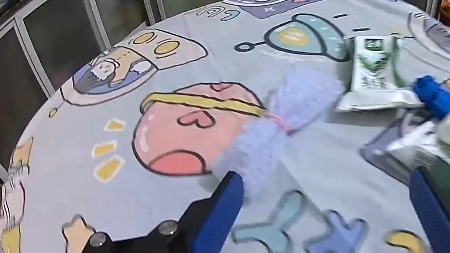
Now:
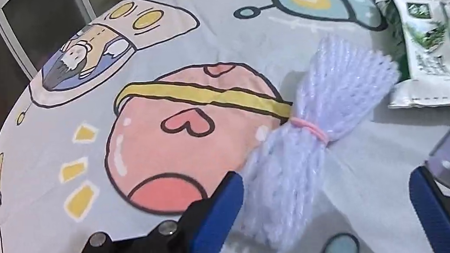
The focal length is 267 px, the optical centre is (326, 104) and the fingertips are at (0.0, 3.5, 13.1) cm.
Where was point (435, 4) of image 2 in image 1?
[389, 38]
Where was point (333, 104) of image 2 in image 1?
[291, 106]
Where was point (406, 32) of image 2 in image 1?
[357, 60]
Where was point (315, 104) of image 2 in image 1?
[281, 104]
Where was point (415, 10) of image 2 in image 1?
[371, 44]
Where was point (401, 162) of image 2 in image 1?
[342, 148]
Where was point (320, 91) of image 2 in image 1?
[285, 97]
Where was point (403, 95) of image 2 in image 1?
[345, 103]
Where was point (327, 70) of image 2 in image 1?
[291, 86]
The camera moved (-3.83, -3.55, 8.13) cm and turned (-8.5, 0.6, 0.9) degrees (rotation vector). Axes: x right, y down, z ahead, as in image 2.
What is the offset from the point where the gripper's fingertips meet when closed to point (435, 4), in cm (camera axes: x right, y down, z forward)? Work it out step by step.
In image 1: (389, 38)
Lens distortion: too large to triangulate
Depth ≈ 26.0 cm
Right of the camera ≈ 12.0 cm
Down from the camera ≈ -11.0 cm
From the fingertips = (right, down, depth) − fingertips = (12.0, -11.0, 26.0) − (0.0, 3.5, 13.1) = (12.0, -14.5, 12.9) cm
Between the fingers? no
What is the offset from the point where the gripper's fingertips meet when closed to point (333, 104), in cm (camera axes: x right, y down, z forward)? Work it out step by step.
In image 1: (291, 106)
Lens distortion: small
Without the rotation = (291, 106) rotated by (8.5, -0.6, -0.9) degrees = (288, 67)
Parallax in x = 288 − 333 = -45 px
Pixels from centre = 288 − 326 = -38 px
Depth = (focal length × move right − pixels from centre × move ahead) ÷ parallax = (267 × (-3.83) − (-38) × 8.13) ÷ (-45) = (-1022.61 − (-308.94)) ÷ (-45) = -713.67 ÷ (-45) = 15.9 cm
Right of the camera = (x − centre x) × depth ÷ focal length = (333 − 326) × 15.9 ÷ 267 = 0.4 cm
Down from the camera = (y − centre y) × depth ÷ focal length = (104 − 104) × 15.9 ÷ 267 = 0.0 cm
From the fingertips = (right, down, depth) − fingertips = (0.4, 0.0, 15.9) − (0.0, 3.5, 13.1) = (0.4, -3.5, 2.8) cm
Between the fingers? no
